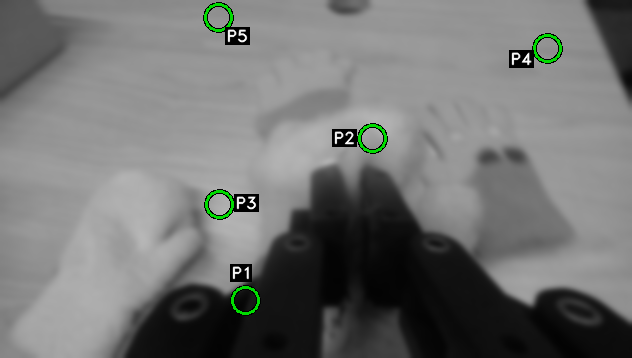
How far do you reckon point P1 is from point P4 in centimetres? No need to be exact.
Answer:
36
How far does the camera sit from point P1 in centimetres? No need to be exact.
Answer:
6
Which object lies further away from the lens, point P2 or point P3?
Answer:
point P3
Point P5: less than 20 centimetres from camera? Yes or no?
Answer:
No
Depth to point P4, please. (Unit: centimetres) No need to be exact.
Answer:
30
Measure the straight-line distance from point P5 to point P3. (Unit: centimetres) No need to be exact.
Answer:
27
